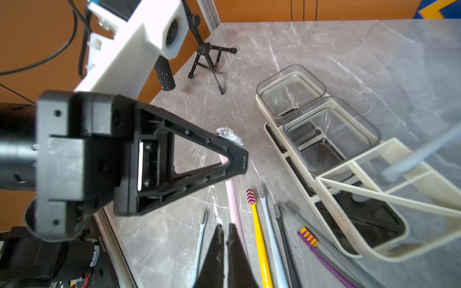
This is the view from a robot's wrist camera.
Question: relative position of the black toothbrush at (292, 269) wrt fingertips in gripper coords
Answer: Head 88mm right, 153mm down and 60mm forward.

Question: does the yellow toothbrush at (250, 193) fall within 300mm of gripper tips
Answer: yes

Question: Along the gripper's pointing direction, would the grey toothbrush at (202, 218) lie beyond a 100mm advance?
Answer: yes

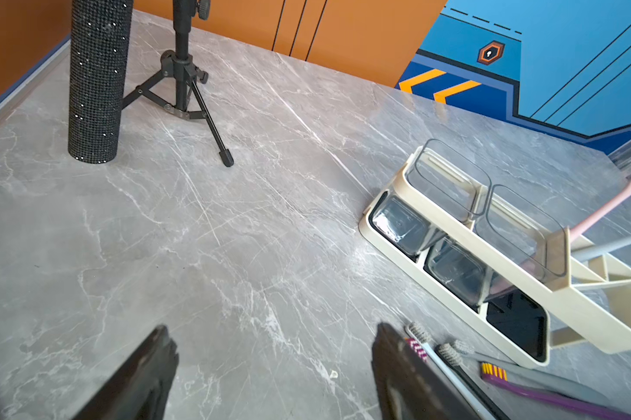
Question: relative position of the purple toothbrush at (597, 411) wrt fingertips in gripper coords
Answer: Head 331mm right, 250mm down and 102mm forward.

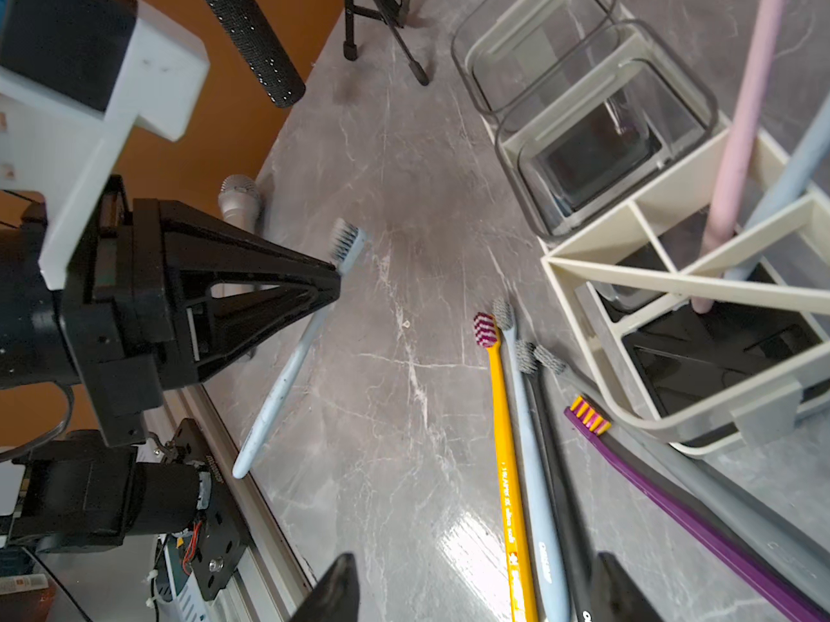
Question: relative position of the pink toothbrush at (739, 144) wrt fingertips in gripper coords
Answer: Head 83mm right, 76mm up and 86mm forward.

